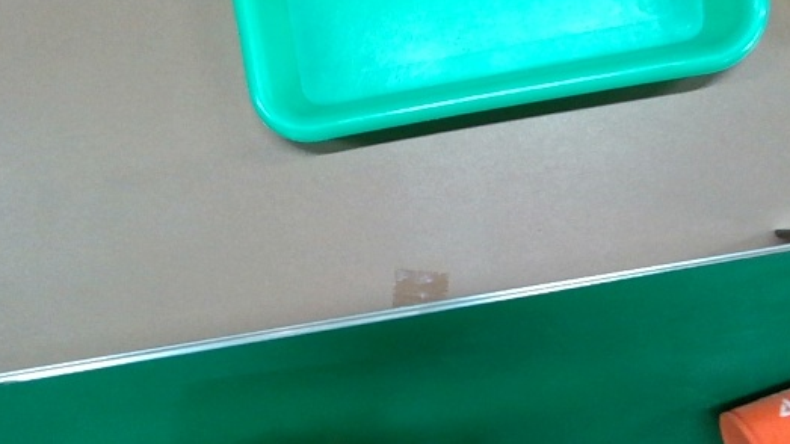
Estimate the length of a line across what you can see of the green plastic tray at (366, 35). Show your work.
Actual span ≈ 25.2 cm
Edge pixels: (239, 27), (763, 27)
Span in the image = 763 - 239 = 524 px
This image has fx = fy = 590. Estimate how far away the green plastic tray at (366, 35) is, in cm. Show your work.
Depth = focal length · actual span / span in the image = 590 · 25.2 / 524 = 28.4 cm
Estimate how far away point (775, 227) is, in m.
0.30
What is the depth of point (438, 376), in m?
0.25
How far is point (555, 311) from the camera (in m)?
0.25
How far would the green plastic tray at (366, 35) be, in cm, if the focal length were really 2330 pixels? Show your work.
Depth = focal length · actual span / span in the image = 2330 · 25.2 / 524 = 112.1 cm
